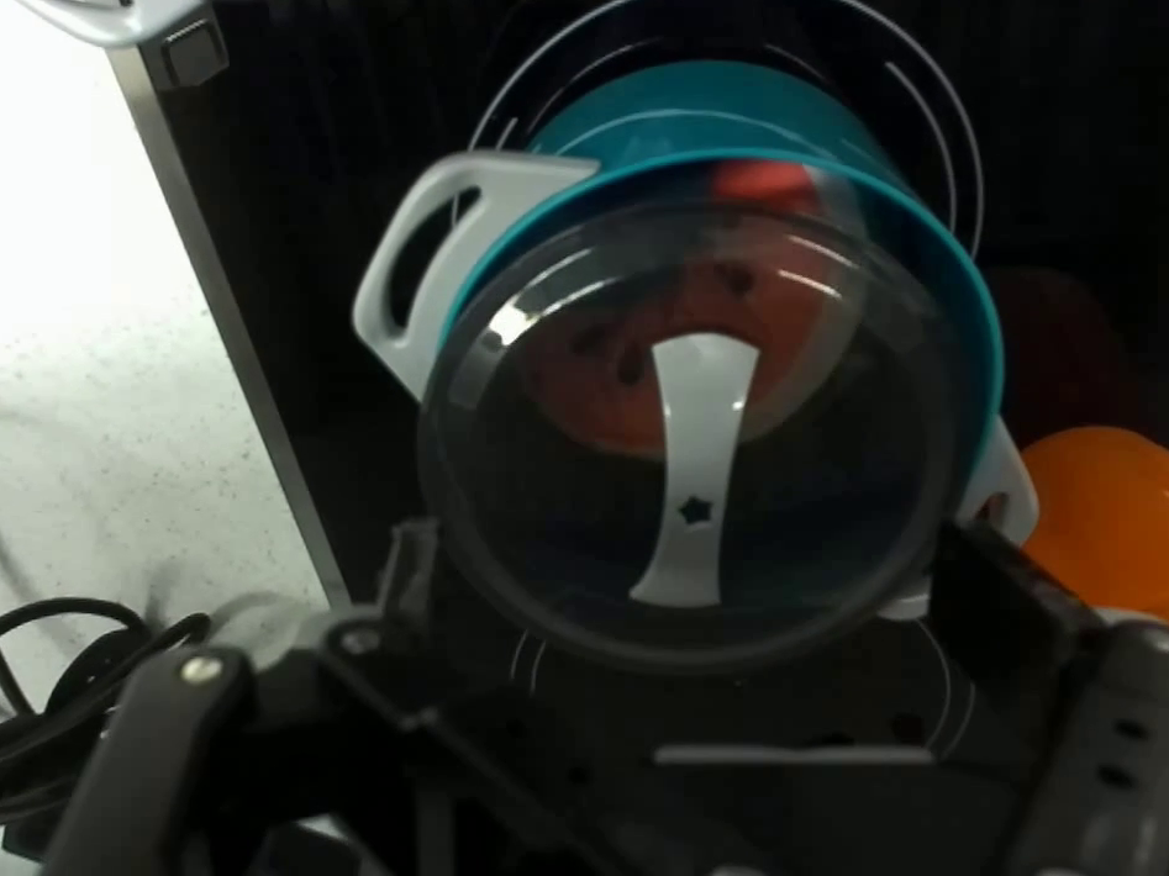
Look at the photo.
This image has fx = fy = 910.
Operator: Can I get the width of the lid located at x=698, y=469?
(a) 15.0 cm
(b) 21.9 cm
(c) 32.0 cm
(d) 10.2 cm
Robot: d
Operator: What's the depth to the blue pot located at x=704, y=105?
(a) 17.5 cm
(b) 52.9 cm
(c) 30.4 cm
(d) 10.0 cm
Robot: a
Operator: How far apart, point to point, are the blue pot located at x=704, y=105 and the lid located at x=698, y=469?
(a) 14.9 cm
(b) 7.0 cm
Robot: b
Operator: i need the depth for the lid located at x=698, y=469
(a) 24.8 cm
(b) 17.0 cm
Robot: b
